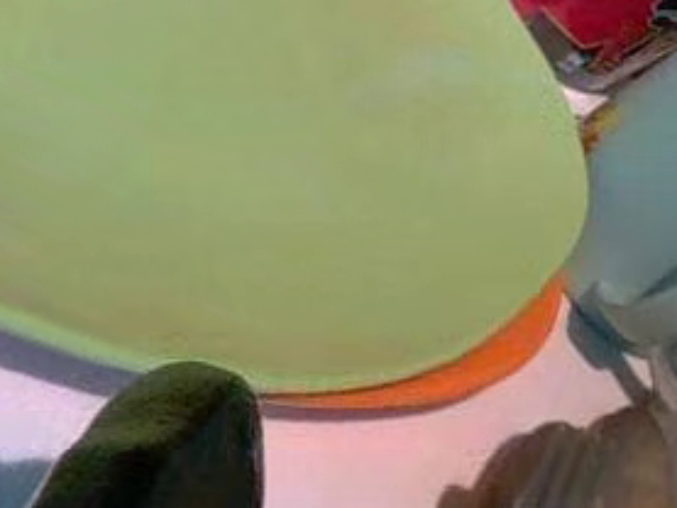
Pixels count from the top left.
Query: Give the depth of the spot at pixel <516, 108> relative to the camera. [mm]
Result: 279 millimeters
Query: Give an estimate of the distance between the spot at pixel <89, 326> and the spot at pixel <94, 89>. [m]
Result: 0.061 meters
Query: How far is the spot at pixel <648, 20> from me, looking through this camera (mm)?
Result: 329 millimeters
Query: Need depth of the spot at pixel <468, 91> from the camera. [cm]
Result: 27.6 centimeters
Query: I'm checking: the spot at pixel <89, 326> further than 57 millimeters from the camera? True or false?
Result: true
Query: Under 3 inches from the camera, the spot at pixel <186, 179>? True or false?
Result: false
